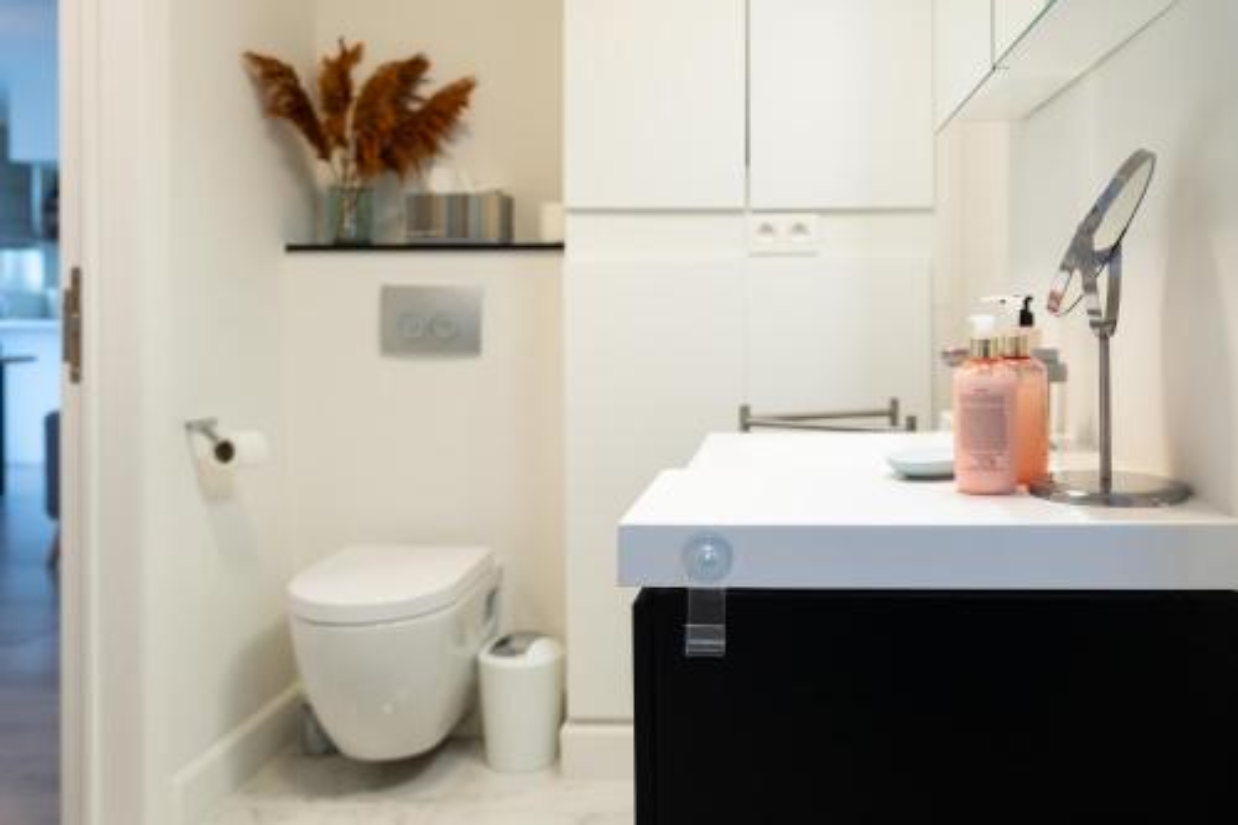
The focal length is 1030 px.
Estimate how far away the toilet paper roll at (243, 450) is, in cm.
206.8
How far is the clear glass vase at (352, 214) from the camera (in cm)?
250.6
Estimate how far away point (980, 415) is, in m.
0.948
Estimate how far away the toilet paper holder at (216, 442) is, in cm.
206.4
